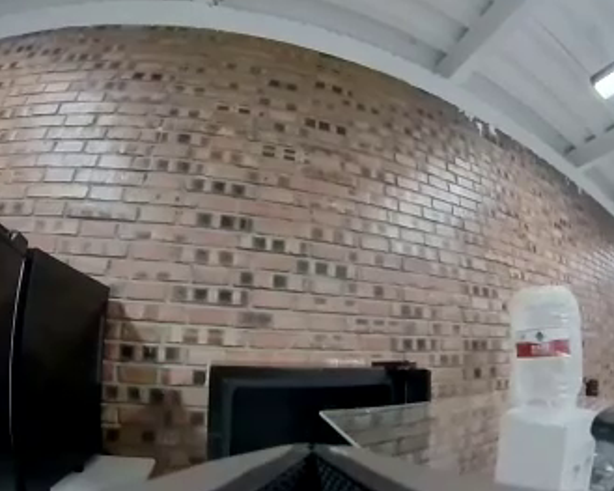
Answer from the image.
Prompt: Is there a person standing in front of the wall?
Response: No, nobody is visible.

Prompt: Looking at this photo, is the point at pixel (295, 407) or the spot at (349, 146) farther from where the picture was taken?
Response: the spot at (349, 146)

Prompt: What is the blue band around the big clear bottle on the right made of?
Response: The band on the bottle is red and white rather than blue, and it looks like a label.

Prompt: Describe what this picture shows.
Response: A wide-angle indoor view shows a brick wall under a white ceiling, with a tall black object on the left, a dark rectangular object low in the middle, and a large water bottle on a white stand on the right.

